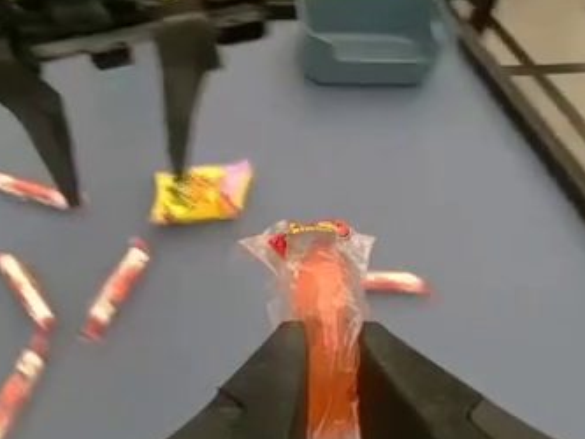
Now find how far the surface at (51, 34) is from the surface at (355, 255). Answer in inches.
about 9.0 inches
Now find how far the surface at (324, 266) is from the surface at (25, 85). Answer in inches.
about 8.6 inches
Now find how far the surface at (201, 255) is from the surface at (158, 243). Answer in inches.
about 1.3 inches
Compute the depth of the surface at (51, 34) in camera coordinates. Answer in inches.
about 11.1 inches
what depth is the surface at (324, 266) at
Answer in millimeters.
about 119 millimeters
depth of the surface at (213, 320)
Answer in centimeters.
about 39.0 centimeters
